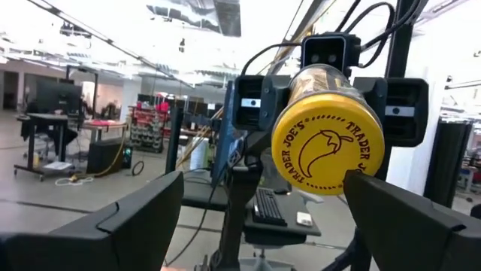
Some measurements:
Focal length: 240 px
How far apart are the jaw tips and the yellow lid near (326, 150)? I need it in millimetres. 30 mm
